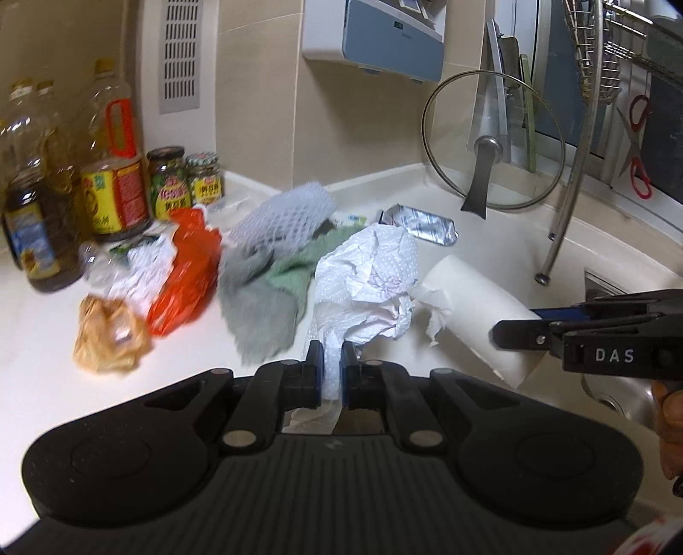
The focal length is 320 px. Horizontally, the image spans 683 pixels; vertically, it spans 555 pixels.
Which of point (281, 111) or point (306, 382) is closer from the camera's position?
point (306, 382)

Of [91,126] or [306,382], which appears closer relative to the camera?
[306,382]

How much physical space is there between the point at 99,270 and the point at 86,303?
0.104m

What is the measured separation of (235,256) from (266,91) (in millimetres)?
263

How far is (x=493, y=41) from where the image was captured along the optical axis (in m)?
0.537

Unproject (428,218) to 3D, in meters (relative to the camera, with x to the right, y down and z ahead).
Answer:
(0.157, -0.088, 0.511)

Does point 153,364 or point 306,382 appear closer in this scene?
point 306,382

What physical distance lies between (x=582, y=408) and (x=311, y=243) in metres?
0.353

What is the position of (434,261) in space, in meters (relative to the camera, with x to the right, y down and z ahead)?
(0.148, -0.014, 0.455)

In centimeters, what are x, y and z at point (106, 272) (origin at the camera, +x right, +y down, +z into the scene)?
(-25.1, 0.1, 28.6)

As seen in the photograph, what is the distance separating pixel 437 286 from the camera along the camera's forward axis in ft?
0.738

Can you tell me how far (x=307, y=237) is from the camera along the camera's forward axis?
13.77 inches

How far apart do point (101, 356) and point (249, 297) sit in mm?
160

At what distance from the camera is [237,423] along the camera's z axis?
0.213 ft

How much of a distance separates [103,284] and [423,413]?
1.121 ft

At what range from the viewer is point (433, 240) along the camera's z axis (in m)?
0.498

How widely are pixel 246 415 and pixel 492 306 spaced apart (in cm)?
18.6

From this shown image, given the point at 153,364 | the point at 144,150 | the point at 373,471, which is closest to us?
the point at 373,471

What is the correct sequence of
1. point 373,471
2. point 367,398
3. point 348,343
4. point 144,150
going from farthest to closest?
1. point 144,150
2. point 348,343
3. point 367,398
4. point 373,471

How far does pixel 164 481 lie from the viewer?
0.139ft

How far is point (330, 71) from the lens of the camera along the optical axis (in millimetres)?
400

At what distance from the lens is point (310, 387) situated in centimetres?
9.8

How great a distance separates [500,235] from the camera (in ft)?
1.865
